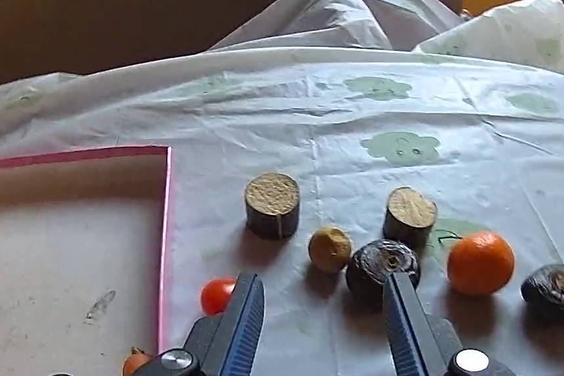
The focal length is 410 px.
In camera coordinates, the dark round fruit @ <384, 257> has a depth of 9 inches.
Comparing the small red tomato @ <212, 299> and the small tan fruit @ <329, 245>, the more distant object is the small tan fruit.
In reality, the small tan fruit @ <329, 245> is 1 inch wide.
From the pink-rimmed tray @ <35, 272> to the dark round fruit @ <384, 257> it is 9 inches.
